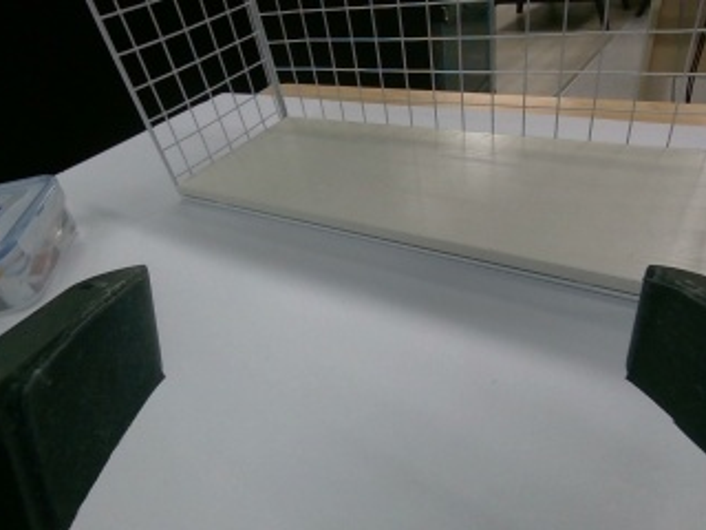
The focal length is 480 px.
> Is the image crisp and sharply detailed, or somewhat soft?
The image is somewhat soft, with little fine detail.
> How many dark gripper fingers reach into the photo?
Two fingers
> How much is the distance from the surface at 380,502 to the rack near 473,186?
They're about 223 millimeters apart.
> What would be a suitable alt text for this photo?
A wire-sided rack with a flat pale base stands on a white table in front of a dark gripper, with a clear container at the left edge.
